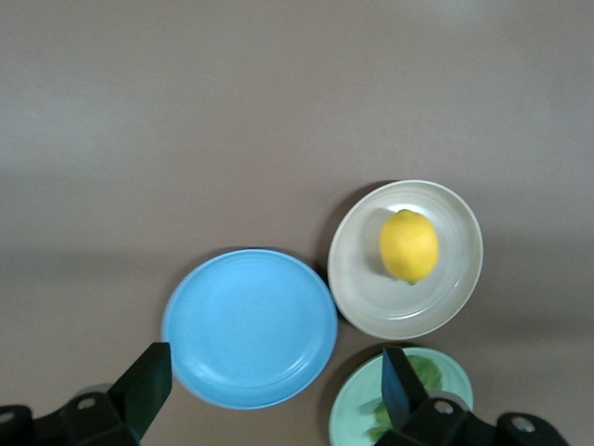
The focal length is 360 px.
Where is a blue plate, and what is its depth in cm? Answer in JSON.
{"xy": [251, 324], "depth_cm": 42.1}
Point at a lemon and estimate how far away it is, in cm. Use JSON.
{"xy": [409, 243], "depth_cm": 39.2}
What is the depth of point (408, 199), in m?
0.426
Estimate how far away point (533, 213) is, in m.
0.474
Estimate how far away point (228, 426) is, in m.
0.447
